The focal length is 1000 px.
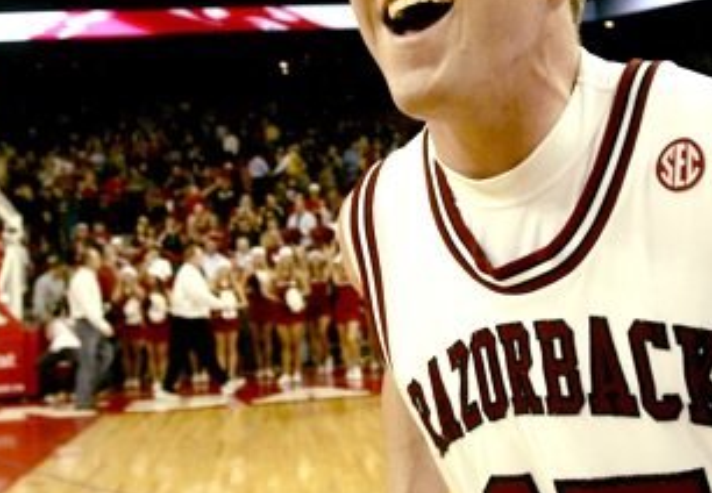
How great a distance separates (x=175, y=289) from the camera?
1115cm

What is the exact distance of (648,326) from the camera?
3.51ft

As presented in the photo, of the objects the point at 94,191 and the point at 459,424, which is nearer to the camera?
the point at 459,424

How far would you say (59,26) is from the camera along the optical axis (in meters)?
16.6

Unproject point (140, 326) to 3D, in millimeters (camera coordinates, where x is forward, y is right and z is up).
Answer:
(11769, -2405, -899)

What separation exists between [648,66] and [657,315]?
0.33m

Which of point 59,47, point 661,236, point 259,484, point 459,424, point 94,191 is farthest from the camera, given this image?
point 59,47

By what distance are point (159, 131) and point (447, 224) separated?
18873mm

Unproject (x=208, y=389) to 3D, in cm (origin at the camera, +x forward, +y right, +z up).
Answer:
(1173, -165, -162)

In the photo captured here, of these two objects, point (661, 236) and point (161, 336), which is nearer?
point (661, 236)

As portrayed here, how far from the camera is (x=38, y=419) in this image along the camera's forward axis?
392 inches

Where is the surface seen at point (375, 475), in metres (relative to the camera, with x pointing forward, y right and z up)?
(6.57, 0.14, -1.48)

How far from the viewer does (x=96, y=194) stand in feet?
56.1

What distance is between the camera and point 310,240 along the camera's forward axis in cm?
1372

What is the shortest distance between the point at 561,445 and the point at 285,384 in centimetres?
1070

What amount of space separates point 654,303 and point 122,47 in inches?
827

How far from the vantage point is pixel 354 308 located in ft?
40.5

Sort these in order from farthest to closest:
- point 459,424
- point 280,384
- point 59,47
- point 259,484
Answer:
point 59,47 > point 280,384 > point 259,484 > point 459,424

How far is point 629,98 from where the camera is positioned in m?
1.17

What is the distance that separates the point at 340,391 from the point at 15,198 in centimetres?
846

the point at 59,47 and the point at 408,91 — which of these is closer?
the point at 408,91

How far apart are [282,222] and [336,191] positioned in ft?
5.18

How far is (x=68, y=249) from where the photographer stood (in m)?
15.8
